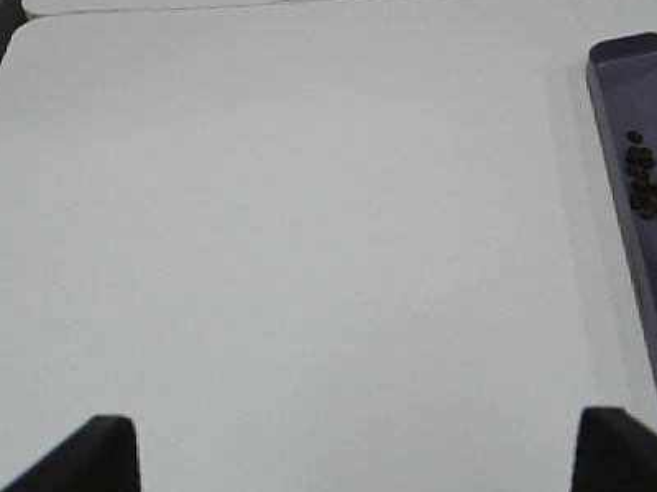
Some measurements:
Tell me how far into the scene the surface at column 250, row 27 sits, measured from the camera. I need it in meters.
Depth: 0.651 m.
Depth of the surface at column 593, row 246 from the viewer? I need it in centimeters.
Approximately 47.4 cm.
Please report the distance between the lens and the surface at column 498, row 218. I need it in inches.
Close to 19.4 in.
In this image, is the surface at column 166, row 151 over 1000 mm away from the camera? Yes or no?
No.
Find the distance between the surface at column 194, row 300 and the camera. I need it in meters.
Close to 0.467 m.
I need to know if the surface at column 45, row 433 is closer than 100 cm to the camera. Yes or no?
Yes.
